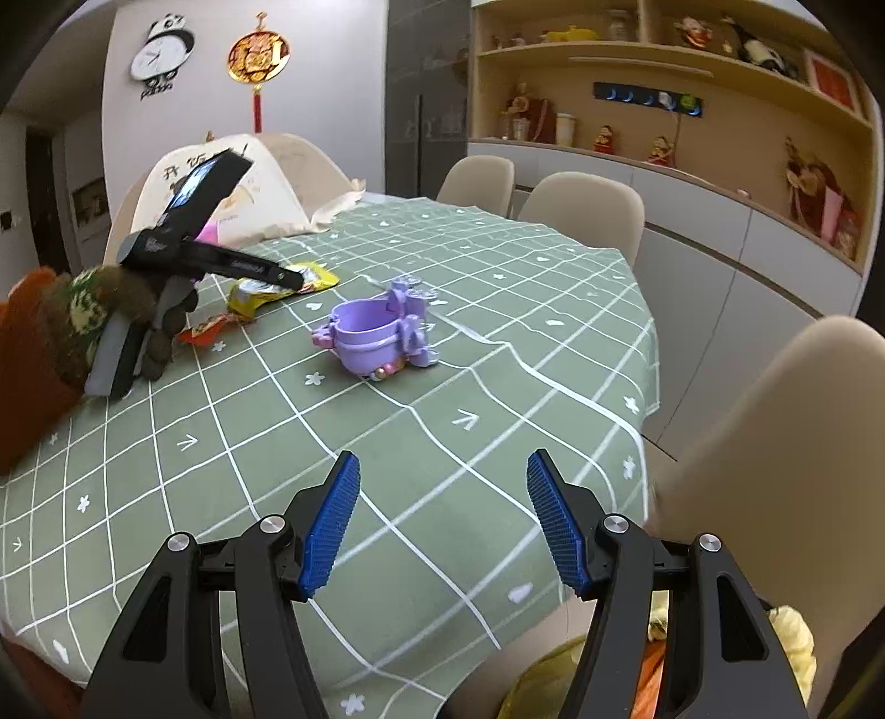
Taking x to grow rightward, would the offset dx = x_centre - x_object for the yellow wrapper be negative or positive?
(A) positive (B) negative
A
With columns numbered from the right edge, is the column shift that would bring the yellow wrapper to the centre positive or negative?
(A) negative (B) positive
A
